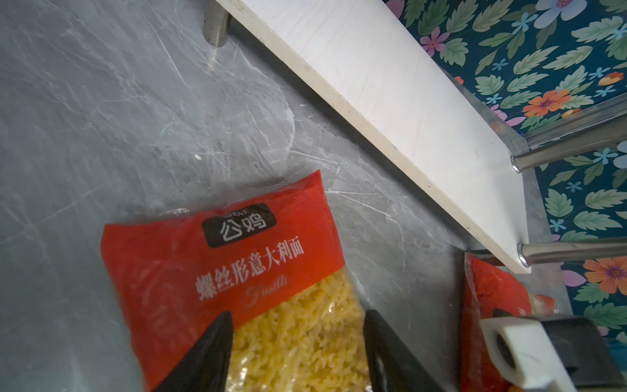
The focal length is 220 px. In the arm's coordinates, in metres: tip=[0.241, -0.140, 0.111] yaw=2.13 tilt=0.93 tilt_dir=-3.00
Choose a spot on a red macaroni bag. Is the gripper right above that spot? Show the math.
Red macaroni bag: at (237, 271)
Spot straight below the gripper: (258, 312)
Error right in the picture ≈ -0.015 m
Error up in the picture ≈ 0.023 m
Picture right, in the arm's axes = (cos(yaw), sin(yaw)) = (cos(2.13), sin(2.13)) = (-0.531, 0.848)
Picture up, in the arm's axes = (-sin(yaw), cos(yaw)) = (-0.848, -0.531)
Move = error right × picture right + error up × picture up = -0.015 × (-0.531, 0.848) + 0.023 × (-0.848, -0.531) = (-0.012, -0.025) m
Target = tip + move = (0.241, -0.140) + (-0.012, -0.025) = (0.229, -0.165) m
Distance to move = √((-0.012)² + (-0.025)²) = 0.028 m
Lined up (within 0.02 m)? 0.028 ≥ 0.02, so no
